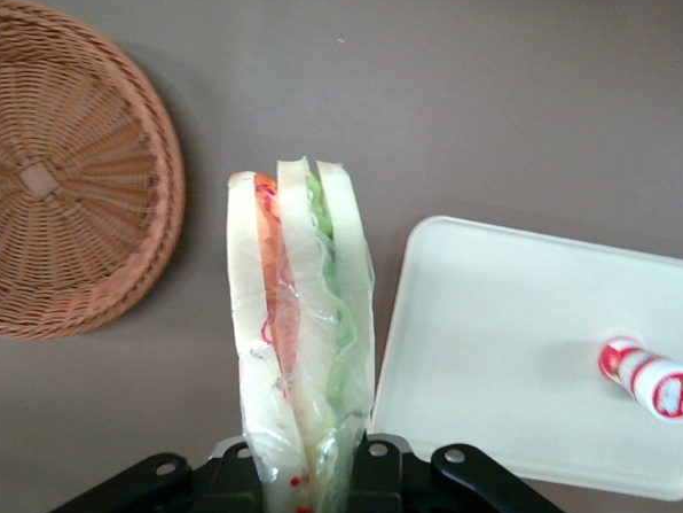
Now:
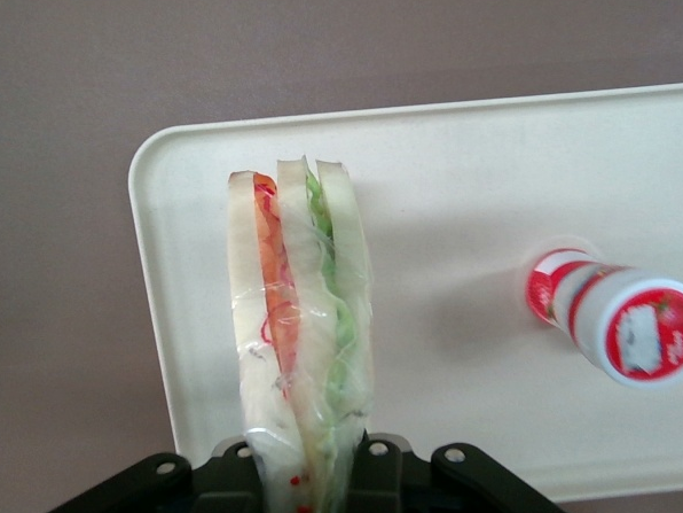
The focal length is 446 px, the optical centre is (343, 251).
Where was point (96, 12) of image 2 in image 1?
[417, 145]
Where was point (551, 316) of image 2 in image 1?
[616, 374]
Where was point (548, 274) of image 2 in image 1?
[618, 350]
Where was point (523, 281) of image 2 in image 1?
[598, 350]
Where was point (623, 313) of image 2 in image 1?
[665, 381]
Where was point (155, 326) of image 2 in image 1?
[391, 322]
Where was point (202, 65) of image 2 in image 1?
[463, 187]
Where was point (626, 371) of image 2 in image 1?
[659, 410]
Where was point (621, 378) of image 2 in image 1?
[655, 414]
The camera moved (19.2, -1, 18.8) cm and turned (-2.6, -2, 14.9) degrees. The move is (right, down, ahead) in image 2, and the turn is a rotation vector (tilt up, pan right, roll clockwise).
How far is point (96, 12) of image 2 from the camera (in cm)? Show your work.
In image 1: (417, 145)
Lens distortion: small
With the camera's turn undone = (417, 145) rotated by (2.6, 2, -14.9) degrees = (401, 105)
Shift in x = 401 − 96 = 305 px
Pixels from centre = 401 − 343 = 58 px
Depth = (focal length × move right − pixels from centre × move ahead) ÷ shift = (446 × 19.2 − 58 × 18.8) ÷ 305 = (8563.2 − 1090.4) ÷ 305 = 7472.8 ÷ 305 = 24.5 cm
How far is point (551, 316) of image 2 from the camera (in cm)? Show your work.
In image 1: (616, 374)
Lens distortion: small
With the camera's turn undone = (616, 374) rotated by (2.6, 2, -14.9) degrees = (656, 278)
Shift in x = 656 − 551 = 105 px
Pixels from centre = 656 − 343 = 313 px
Depth = (focal length × move right − pixels from centre × move ahead) ÷ shift = (446 × 19.2 − 313 × 18.8) ÷ 105 = (8563.2 − 5884.4) ÷ 105 = 2678.8 ÷ 105 = 25.5 cm
